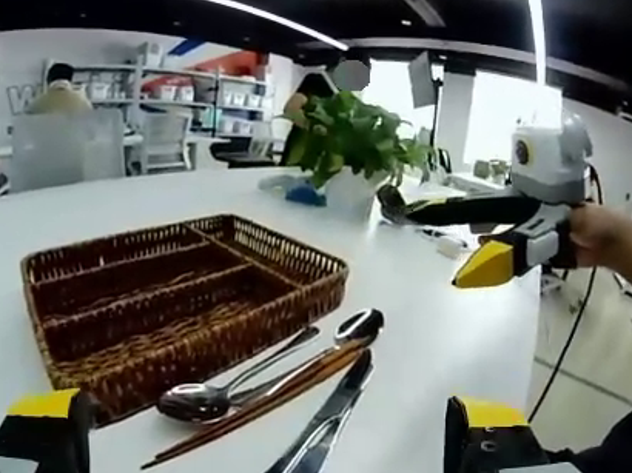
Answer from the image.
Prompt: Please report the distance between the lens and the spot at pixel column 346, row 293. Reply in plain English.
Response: It's roughly 0.411 meters from the lens.

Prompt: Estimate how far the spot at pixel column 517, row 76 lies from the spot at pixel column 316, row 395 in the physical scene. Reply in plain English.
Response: Somewhere around 4.833 meters.

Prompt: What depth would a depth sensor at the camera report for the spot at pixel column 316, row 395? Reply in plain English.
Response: The spot at pixel column 316, row 395 sits about 0.243 meters away.

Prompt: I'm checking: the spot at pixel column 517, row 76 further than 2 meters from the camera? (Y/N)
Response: Y

